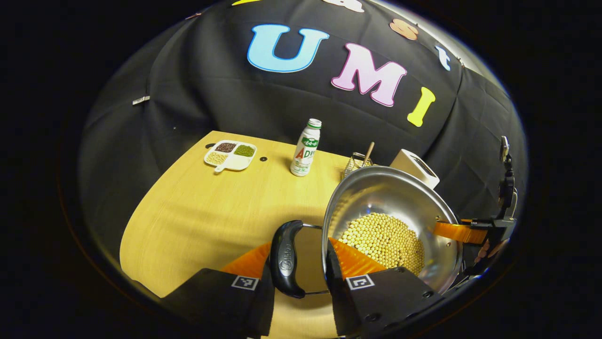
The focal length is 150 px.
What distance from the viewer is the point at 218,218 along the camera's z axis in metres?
0.295

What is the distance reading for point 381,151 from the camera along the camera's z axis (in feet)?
2.670

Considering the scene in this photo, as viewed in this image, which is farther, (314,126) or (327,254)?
(314,126)

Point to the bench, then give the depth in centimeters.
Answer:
(197, 216), 27.4 centimeters

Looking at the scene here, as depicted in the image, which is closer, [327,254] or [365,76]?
[327,254]

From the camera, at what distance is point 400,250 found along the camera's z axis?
0.598ft

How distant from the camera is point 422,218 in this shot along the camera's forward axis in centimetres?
21.5

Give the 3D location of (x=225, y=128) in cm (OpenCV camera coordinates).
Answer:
(-35.4, -23.5, 62.1)

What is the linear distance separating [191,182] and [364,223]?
17.12 inches

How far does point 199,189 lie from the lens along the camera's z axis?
0.335 m

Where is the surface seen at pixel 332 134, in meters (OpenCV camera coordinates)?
(0.162, -0.213, 0.724)

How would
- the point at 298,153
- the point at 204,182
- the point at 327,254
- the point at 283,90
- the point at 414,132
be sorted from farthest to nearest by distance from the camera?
the point at 414,132
the point at 283,90
the point at 298,153
the point at 204,182
the point at 327,254

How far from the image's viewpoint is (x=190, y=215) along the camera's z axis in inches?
10.53

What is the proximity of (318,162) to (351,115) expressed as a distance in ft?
1.067

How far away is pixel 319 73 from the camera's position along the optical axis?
20.43 inches

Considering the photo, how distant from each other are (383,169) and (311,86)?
552 millimetres

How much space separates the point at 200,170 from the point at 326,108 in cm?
59.2

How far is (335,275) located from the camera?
73 millimetres
